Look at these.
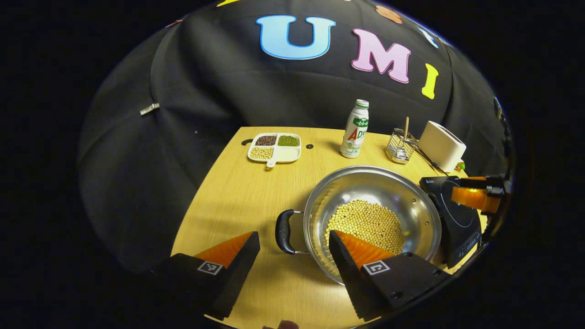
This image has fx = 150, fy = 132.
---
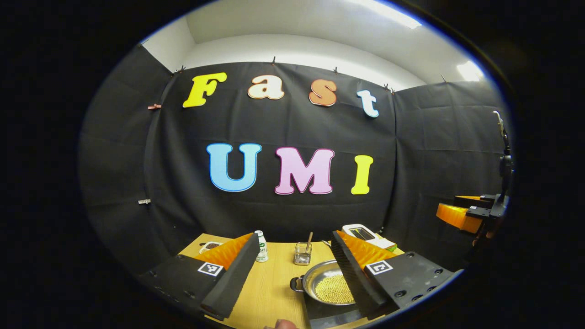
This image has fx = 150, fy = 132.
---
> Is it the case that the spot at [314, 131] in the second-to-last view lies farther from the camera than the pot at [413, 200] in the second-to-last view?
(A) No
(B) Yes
(B) Yes
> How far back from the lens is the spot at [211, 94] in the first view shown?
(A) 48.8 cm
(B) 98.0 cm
(A) 48.8 cm
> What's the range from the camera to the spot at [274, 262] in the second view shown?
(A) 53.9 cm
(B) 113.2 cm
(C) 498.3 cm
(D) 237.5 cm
(A) 53.9 cm
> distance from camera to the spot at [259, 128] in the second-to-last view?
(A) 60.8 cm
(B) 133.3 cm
(A) 60.8 cm
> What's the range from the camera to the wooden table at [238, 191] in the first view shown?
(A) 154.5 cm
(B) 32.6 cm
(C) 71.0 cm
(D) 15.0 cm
(B) 32.6 cm
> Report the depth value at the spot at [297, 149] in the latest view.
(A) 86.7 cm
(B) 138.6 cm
(A) 86.7 cm
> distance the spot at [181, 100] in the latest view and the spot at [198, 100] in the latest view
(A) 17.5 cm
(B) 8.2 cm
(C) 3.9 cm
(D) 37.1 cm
(A) 17.5 cm
